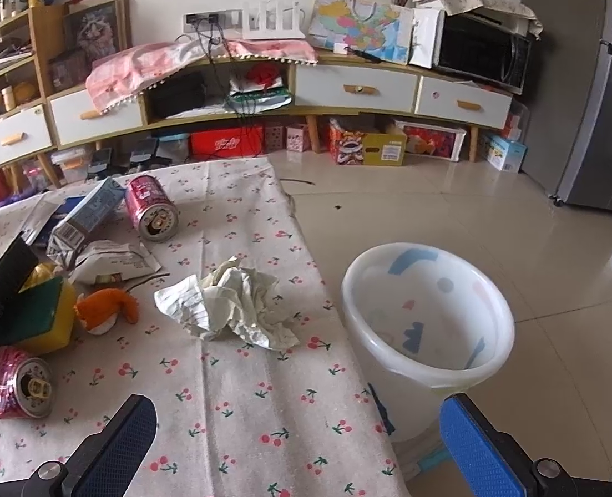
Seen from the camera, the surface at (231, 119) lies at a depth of 124 cm.
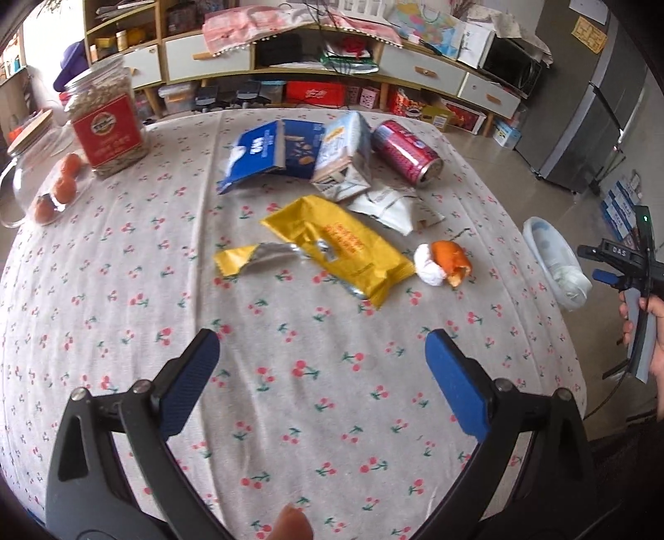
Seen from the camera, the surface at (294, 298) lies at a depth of 19 cm.
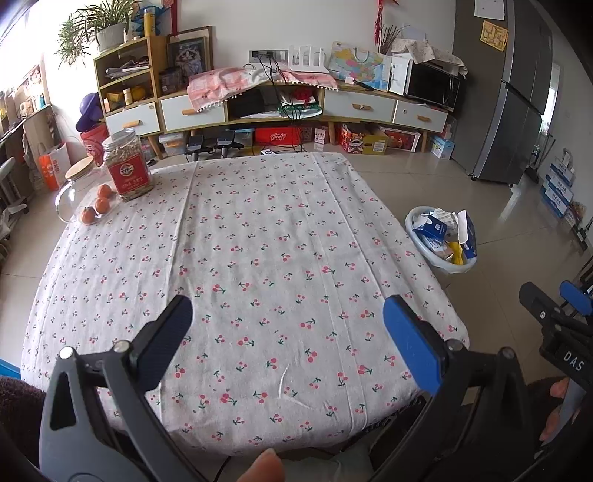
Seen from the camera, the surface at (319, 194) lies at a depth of 45 cm.
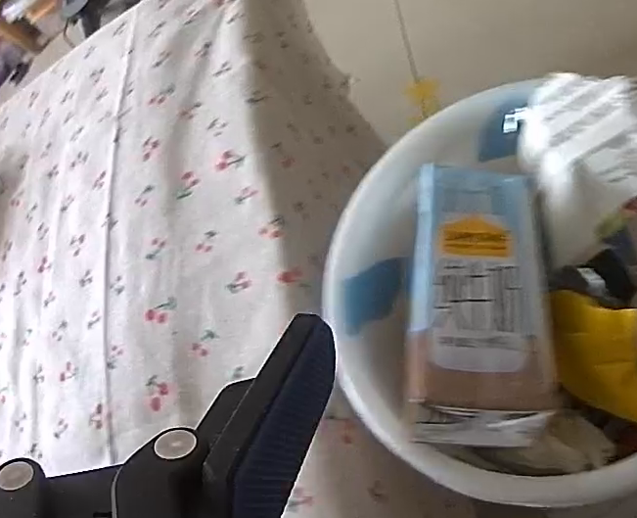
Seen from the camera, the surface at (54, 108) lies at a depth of 45 cm.
